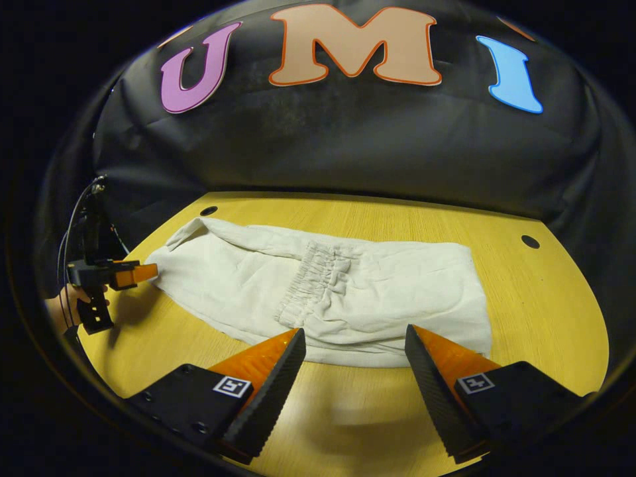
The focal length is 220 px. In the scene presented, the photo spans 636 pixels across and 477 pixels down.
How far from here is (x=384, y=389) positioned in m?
0.167

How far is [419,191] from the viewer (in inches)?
18.71

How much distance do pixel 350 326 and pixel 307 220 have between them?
0.322 meters

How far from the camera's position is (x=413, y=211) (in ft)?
1.578

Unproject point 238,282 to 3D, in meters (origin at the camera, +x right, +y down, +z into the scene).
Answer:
(-0.127, 0.077, 0.313)

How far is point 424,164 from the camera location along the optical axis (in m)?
0.417

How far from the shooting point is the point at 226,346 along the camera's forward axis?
9.05 inches

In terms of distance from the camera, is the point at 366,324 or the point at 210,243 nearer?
the point at 366,324

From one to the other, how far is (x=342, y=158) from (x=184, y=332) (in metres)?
0.506

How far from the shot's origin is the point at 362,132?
0.409m

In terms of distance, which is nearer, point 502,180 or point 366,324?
point 366,324

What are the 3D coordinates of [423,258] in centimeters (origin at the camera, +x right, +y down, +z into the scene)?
(16.1, 3.4, 29.7)

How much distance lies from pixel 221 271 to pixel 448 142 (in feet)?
1.779

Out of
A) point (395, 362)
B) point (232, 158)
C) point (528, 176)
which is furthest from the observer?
point (232, 158)

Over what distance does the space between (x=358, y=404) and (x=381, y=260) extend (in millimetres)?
235

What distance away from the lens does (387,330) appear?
0.628ft

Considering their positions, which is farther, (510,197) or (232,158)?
(232,158)

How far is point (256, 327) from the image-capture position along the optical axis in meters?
0.244

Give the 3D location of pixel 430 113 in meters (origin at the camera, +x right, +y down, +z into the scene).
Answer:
(0.224, -0.310, 0.333)

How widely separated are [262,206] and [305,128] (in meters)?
0.253

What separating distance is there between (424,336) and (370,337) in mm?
90

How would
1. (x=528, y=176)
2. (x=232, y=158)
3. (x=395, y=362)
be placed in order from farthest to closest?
(x=232, y=158), (x=528, y=176), (x=395, y=362)

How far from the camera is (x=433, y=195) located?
46.9cm
